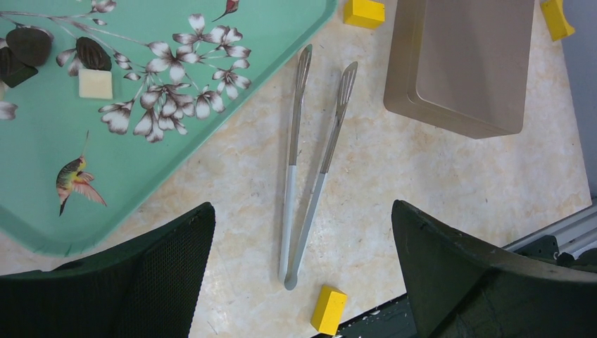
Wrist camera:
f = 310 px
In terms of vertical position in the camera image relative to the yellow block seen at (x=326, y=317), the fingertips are further up.
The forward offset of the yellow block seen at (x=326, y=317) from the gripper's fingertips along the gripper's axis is 0.018 m.
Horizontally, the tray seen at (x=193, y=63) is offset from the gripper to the left.
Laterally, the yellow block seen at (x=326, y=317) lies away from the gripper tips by 0.027 m right.
